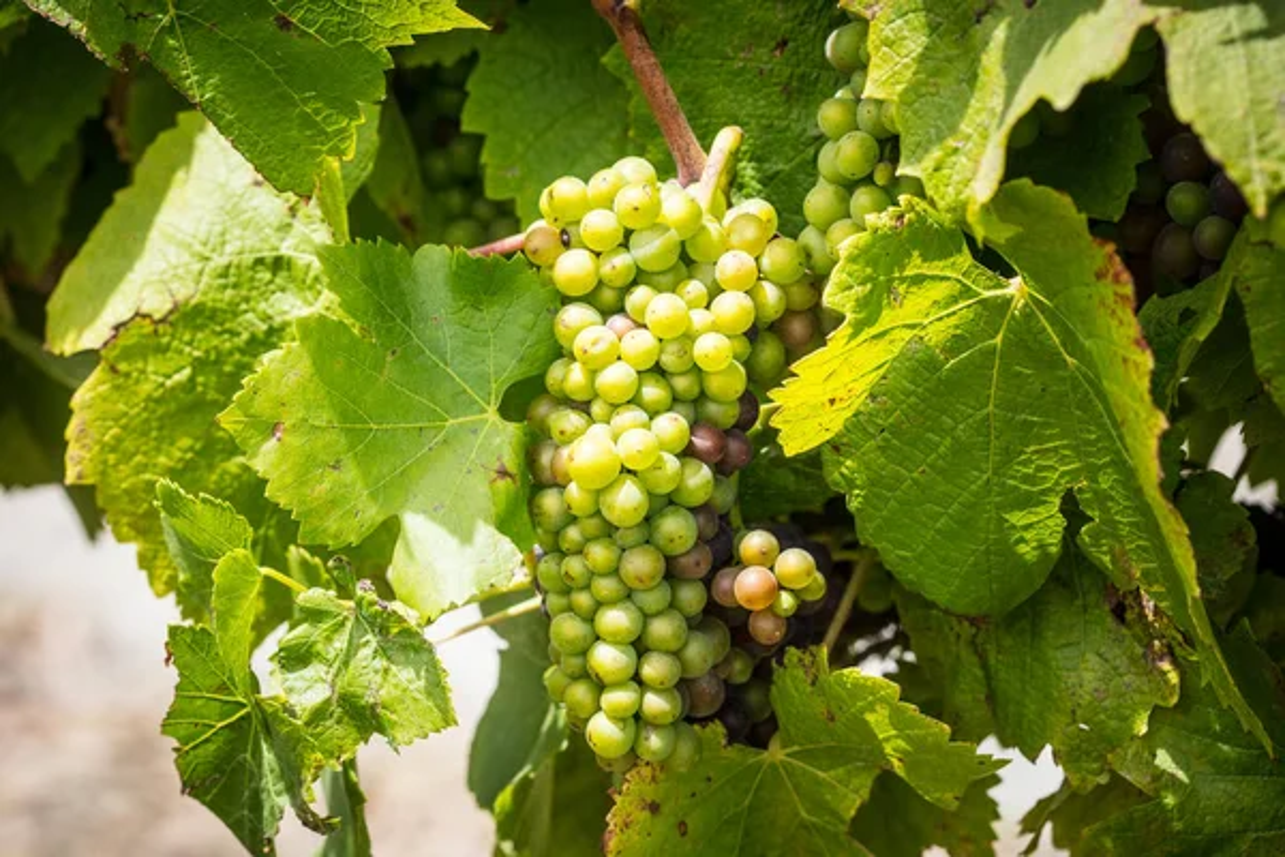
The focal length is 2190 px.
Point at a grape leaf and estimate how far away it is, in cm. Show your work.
Position in the image: (996, 412)
Opposite edges: (868, 232), (1258, 729)
Span in pixels = √((1258 − 868)² + (729 − 232)²) = 632 px
Actual span ≈ 17.6 cm
Depth = focal length × actual span ÷ span in pixels = 2190 × 17.6 ÷ 632 = 61.0 cm
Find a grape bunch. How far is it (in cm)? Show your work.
Position in the image: (658, 457)
Opposite edges: (645, 161), (658, 761)
Span in pixels = √((658 − 645)² + (761 − 161)²) = 600 px
Actual span ≈ 17.0 cm
Depth = focal length × actual span ÷ span in pixels = 2190 × 17.0 ÷ 600 = 62.0 cm
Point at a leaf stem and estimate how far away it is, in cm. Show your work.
Position in the image: (493, 620)
Opposite edges: (429, 641), (540, 598)
Span in pixels = √((540 − 429)² + (641 − 598)²) = 119 px
Actual span ≈ 3.8 cm
Depth = focal length × actual span ÷ span in pixels = 2190 × 3.8 ÷ 119 = 69.9 cm
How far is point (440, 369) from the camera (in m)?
0.65
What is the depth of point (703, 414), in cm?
62.5
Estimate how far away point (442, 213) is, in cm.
78.7
